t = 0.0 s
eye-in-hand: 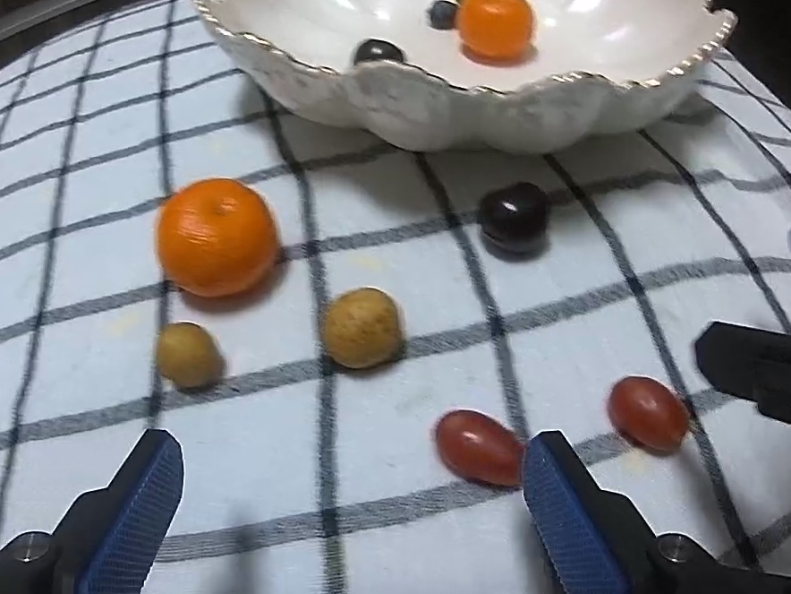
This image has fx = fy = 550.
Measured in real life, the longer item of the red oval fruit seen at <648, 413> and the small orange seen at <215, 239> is the small orange.
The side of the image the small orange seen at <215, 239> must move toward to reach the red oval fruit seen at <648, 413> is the right.
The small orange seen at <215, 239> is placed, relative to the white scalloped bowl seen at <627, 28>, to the left in this shot.
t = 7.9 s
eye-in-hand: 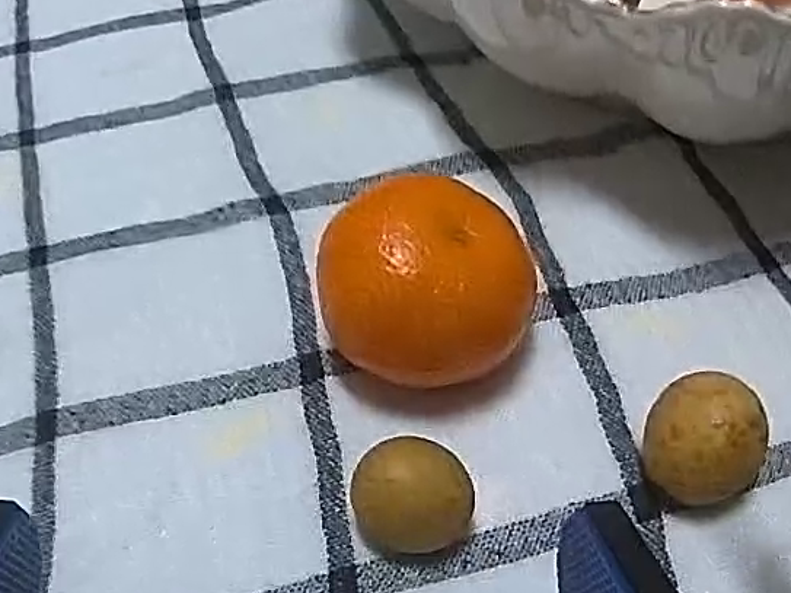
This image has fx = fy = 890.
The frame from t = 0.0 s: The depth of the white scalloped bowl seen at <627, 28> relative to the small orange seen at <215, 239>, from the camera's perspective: farther.
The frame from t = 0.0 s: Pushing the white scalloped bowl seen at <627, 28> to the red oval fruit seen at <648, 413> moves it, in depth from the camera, closer
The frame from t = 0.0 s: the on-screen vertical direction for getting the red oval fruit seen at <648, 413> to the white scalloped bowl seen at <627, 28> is up
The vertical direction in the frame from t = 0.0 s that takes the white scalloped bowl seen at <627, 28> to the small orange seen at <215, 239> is down.
